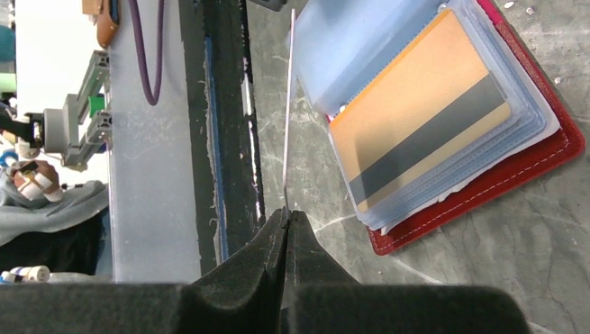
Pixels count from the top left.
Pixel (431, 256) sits 18 centimetres from the camera.
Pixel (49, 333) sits 3 centimetres from the camera.
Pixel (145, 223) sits 55 centimetres from the camera.
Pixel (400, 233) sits 18 centimetres from the camera.
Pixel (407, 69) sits 17 centimetres from the camera.
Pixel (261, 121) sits 30 centimetres from the camera.
